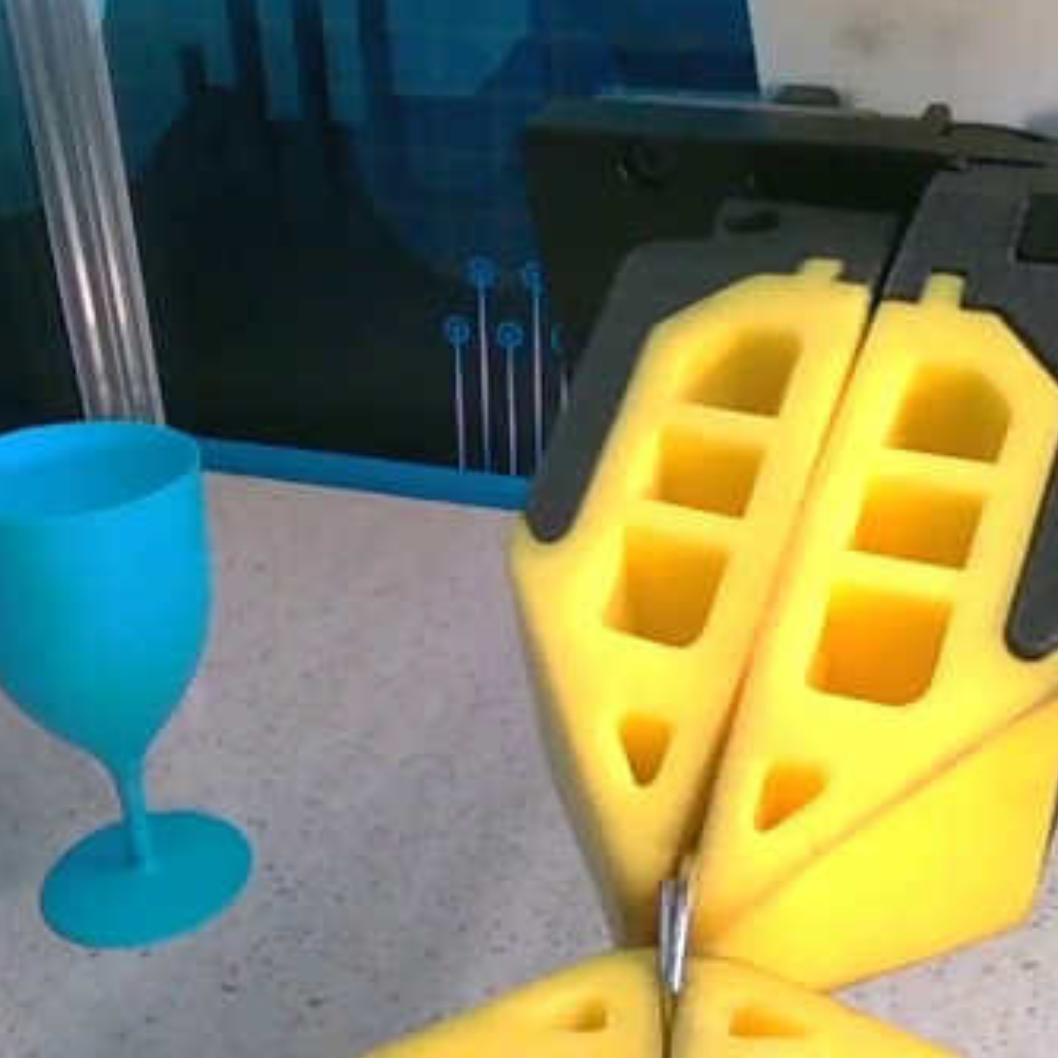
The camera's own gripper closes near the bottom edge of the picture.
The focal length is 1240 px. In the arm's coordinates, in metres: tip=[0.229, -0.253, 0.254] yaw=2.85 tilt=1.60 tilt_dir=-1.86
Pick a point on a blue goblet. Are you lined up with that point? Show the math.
Blue goblet: pixel (71, 536)
Spot straight below the gripper: (669, 1027)
Error right in the picture ≈ -0.174 m
Error up in the picture ≈ 0.249 m
Picture right, in the arm's axes = (cos(yaw), sin(yaw)) = (cos(2.85), sin(2.85)) = (-0.958, 0.287)
Picture up, in the arm's axes = (-sin(yaw), cos(yaw)) = (-0.287, -0.958)
Move = error right · picture right + error up · picture up = -0.174 · (-0.958, 0.287) + 0.249 · (-0.287, -0.958) = (0.095, -0.288) m
Goal = tip + move = (0.229, -0.253) + (0.095, -0.288) = (0.324, -0.541) m
Length of the move = √(0.095² + (-0.288)²) = 0.303 m
Lined up (within 0.02 m)? 0.303 ≥ 0.02, so no
